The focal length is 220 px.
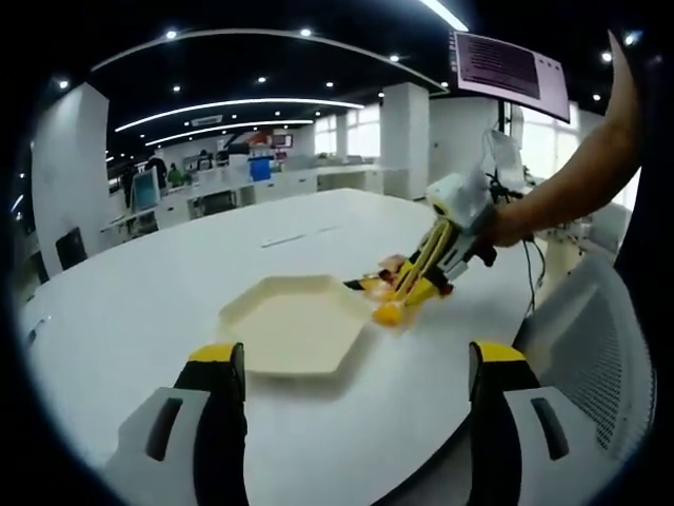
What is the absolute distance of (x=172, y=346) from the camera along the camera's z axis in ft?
0.764

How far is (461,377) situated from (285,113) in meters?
7.080

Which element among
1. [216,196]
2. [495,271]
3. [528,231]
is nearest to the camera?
[528,231]

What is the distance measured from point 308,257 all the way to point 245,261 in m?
0.155

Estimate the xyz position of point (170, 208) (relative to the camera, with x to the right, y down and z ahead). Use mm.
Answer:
(-1845, -427, 1656)

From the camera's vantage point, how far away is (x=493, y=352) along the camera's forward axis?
8.7 cm

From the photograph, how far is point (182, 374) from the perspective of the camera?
0.062 m

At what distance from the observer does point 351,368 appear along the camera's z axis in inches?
9.42

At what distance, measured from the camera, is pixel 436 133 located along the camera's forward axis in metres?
4.443

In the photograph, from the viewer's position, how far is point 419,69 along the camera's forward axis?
3035mm

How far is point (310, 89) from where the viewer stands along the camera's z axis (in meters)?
4.287

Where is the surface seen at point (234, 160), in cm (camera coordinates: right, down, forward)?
(-134.8, -102.2, 213.2)

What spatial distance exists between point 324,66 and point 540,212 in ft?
15.395

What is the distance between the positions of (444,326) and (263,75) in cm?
503.7

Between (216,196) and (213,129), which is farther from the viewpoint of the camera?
(213,129)

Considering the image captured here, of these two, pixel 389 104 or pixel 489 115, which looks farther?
pixel 389 104

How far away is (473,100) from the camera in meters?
3.491
